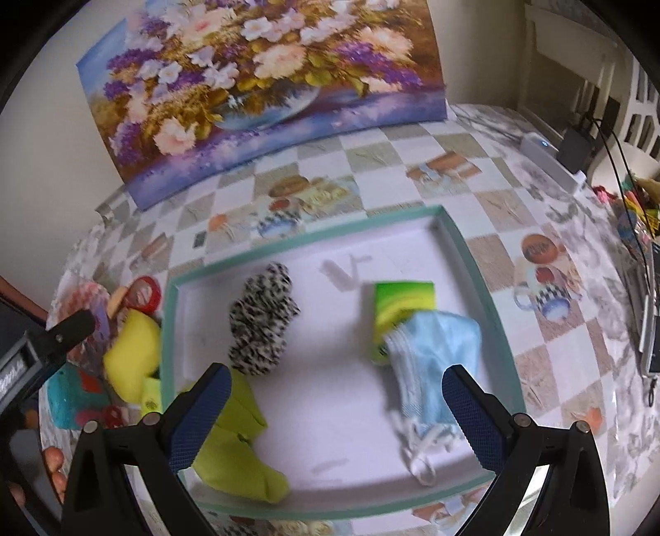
the leopard-print scrunchie near column 262, row 326 actual length (cm):
9.5
the blue face mask near column 437, row 363 vs the teal-rimmed white tray near column 459, row 253 farther:
teal-rimmed white tray
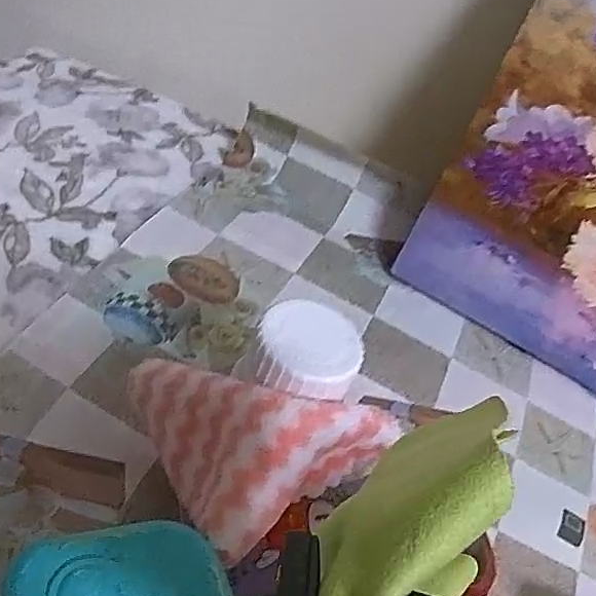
the lime green cloth near column 420, row 514 vs the white lidded jar near column 311, row 349 farther:
white lidded jar
